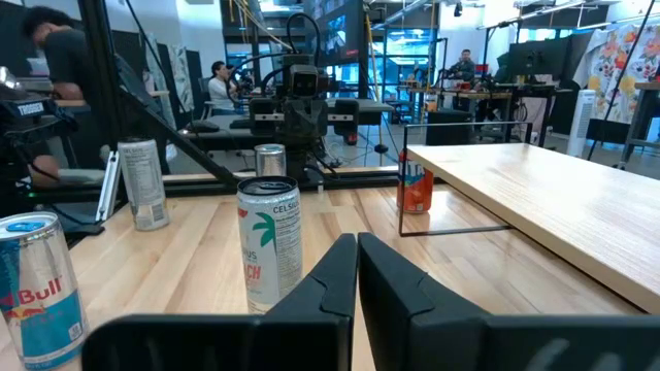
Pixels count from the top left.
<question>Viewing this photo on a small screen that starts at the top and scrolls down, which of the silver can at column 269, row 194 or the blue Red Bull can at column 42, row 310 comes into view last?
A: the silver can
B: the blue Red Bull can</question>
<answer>B</answer>
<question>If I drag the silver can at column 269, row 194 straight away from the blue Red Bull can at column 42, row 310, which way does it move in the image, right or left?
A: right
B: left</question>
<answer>A</answer>
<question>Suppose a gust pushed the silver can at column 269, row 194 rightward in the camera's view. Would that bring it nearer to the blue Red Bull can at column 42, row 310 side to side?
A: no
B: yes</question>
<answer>A</answer>
